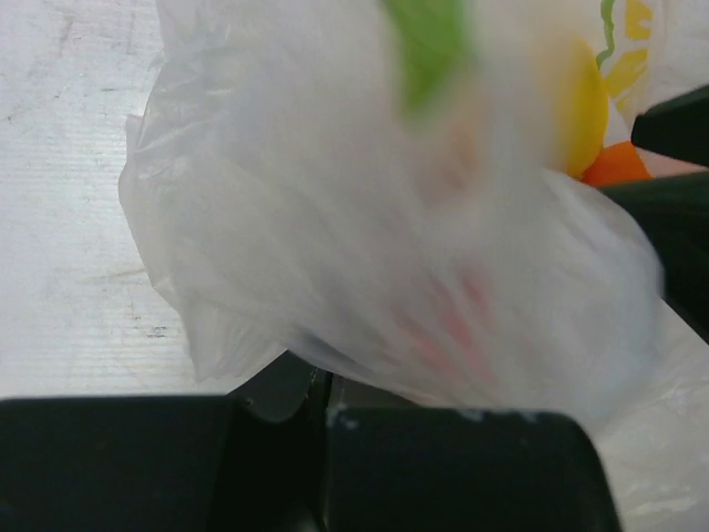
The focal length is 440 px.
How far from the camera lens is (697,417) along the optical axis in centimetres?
28.9

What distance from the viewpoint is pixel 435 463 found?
3.0cm

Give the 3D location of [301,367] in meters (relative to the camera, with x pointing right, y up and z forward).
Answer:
(-0.011, -0.021, 0.093)

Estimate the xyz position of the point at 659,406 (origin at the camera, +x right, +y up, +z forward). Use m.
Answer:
(0.203, -0.089, 0.284)

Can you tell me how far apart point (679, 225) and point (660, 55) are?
215mm

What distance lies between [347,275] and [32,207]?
0.154m

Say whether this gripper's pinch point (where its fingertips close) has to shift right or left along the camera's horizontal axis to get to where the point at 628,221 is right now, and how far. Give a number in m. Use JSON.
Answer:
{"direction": "right", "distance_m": 0.087}

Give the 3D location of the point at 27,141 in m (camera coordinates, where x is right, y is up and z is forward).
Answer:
(-0.153, 0.061, 0.202)

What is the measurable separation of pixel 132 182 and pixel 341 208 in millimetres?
105

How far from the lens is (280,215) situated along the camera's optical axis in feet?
0.706

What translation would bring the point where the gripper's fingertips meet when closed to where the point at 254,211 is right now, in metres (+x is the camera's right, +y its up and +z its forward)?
(-0.043, 0.047, 0.066)

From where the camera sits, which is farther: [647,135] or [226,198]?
[226,198]

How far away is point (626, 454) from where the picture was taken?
28.6 centimetres

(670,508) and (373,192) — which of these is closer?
(373,192)

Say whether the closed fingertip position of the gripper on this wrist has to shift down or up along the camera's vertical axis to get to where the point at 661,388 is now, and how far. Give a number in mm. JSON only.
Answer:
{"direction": "down", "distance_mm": 60}

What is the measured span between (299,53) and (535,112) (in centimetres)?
13.1

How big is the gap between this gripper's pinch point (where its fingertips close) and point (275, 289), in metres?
0.071

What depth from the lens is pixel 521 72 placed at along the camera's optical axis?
239 millimetres

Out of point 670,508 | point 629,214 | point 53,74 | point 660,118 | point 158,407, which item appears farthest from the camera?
point 670,508

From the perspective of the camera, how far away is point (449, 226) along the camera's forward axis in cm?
23.0

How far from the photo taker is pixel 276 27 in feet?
0.735

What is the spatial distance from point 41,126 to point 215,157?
0.263ft

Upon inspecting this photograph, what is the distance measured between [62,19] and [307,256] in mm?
159

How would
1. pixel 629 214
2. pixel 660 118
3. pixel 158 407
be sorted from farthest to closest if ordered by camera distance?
pixel 660 118
pixel 629 214
pixel 158 407

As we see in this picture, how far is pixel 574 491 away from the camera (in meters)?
0.029

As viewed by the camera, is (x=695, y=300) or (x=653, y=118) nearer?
(x=695, y=300)

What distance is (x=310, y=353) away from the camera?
103 millimetres
